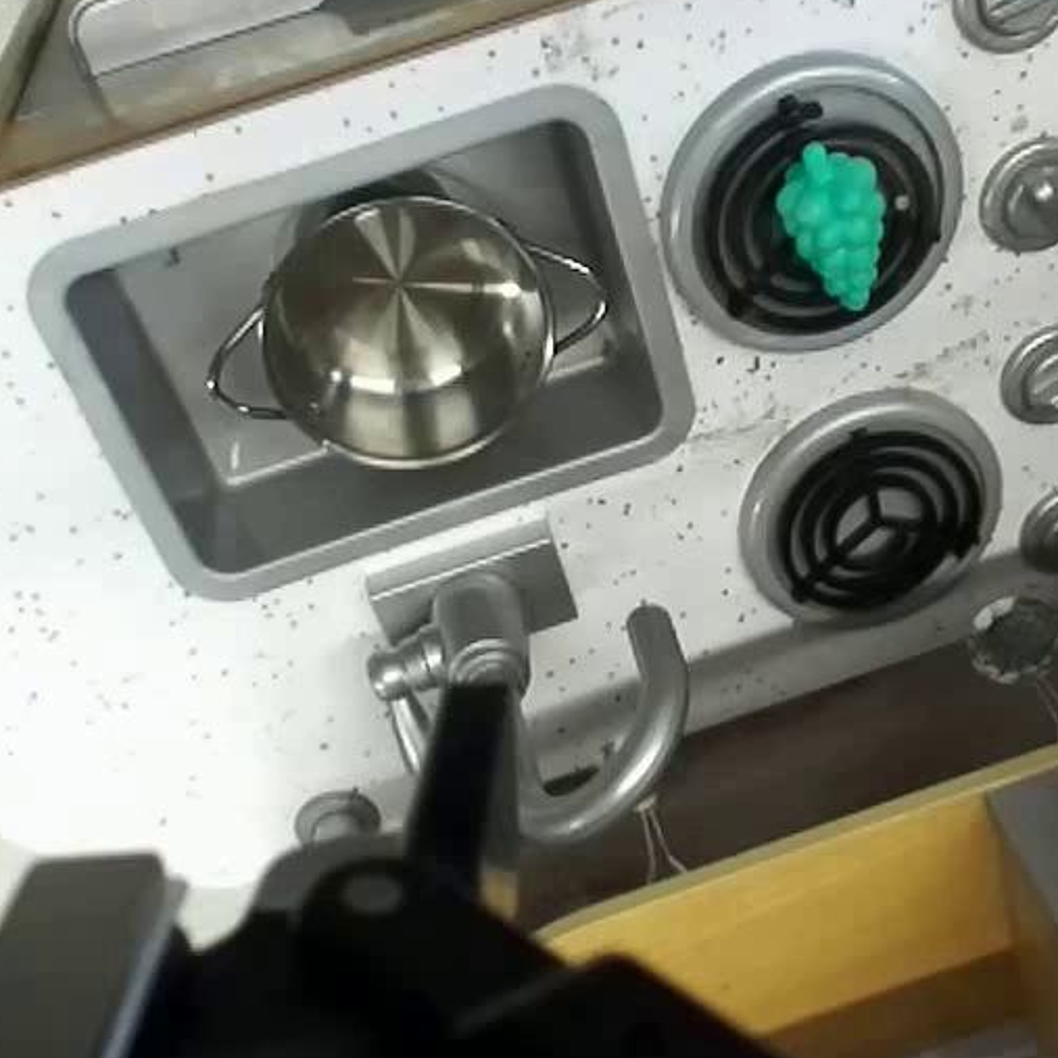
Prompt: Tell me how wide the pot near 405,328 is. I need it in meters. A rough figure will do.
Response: 0.13 m

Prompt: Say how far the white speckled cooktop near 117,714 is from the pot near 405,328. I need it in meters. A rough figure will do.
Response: 0.24 m

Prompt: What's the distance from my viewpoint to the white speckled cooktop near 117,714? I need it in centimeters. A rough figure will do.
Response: 74 cm

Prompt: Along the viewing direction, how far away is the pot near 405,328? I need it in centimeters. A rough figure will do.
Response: 69 cm

